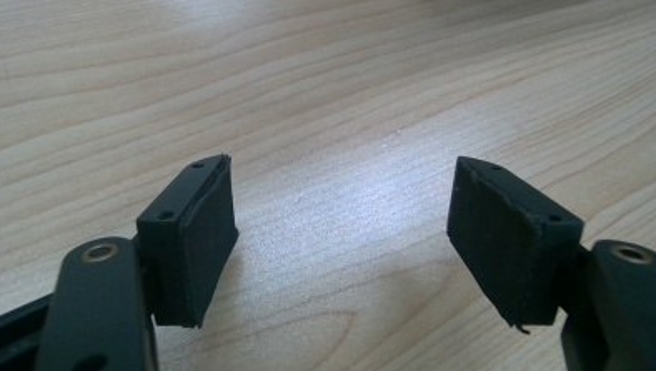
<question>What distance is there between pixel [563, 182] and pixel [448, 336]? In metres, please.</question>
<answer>0.083 m</answer>
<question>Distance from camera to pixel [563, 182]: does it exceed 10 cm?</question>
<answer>yes</answer>
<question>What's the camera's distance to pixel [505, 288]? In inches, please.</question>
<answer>3.1 in</answer>
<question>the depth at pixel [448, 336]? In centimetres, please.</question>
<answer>11.1 cm</answer>
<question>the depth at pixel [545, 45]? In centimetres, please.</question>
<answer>18.9 cm</answer>
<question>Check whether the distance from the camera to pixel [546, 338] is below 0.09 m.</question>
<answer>no</answer>
